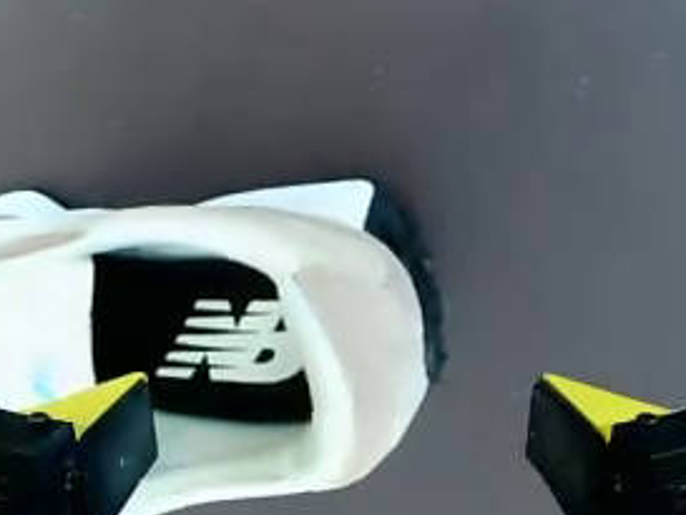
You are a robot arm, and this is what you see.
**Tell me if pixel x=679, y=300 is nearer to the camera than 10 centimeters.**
No

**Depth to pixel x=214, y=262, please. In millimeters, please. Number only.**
180

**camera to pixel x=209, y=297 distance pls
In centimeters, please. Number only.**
18.1

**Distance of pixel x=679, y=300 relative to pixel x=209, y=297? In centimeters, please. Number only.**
20.9

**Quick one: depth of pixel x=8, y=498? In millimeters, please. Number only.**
56

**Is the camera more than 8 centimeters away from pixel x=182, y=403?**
Yes

